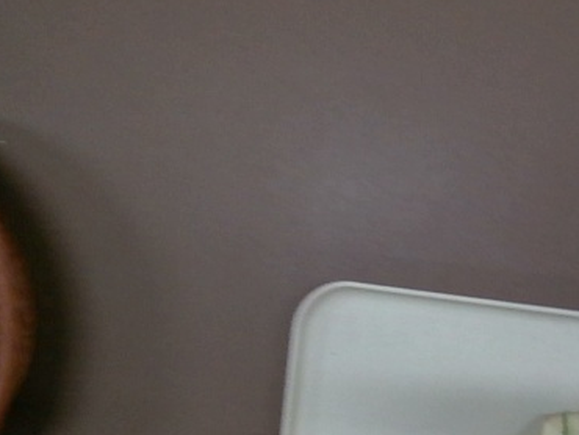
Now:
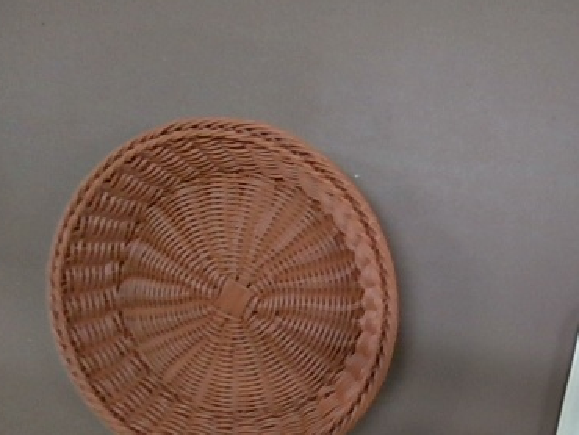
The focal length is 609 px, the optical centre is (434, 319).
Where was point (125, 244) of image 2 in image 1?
out of view
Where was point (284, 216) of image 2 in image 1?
out of view
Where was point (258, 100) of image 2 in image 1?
out of view
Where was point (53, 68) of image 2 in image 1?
out of view
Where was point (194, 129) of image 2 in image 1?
out of view
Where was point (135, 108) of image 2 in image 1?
out of view
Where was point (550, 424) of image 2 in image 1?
out of view
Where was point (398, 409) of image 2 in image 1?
out of view
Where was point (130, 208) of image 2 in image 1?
out of view
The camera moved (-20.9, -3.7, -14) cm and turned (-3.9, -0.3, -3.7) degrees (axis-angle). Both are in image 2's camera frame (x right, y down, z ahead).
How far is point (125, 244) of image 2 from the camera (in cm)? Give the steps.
Same point in image 1: out of view, so can't triangulate
Depth ≈ 52.6 cm
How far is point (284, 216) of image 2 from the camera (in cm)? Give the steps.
Same point in image 1: out of view, so can't triangulate
Depth ≈ 51.7 cm
